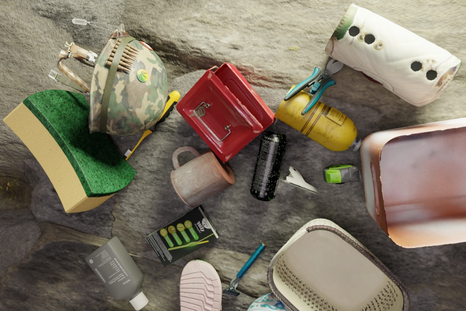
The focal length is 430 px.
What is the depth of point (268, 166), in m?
0.836
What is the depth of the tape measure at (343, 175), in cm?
82.4
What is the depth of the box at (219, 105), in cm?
85.2
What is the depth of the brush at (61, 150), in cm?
89.7
